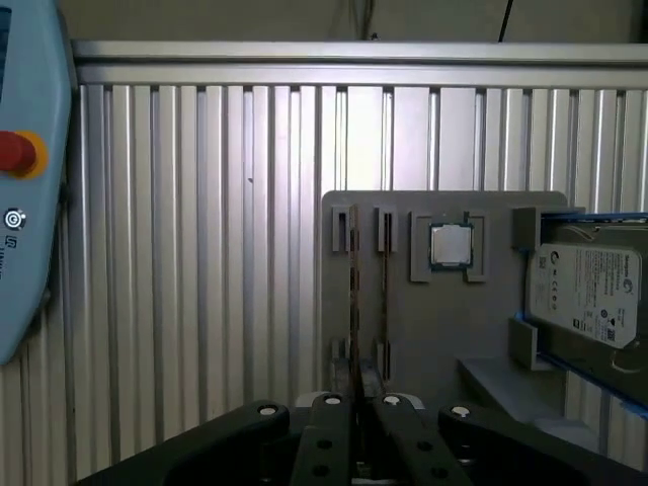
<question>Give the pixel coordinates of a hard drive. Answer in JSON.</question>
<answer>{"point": [586, 294]}</answer>
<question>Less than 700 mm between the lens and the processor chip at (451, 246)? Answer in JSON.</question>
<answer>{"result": true}</answer>
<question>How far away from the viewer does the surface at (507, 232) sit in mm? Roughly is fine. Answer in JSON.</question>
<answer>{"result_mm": 332}</answer>
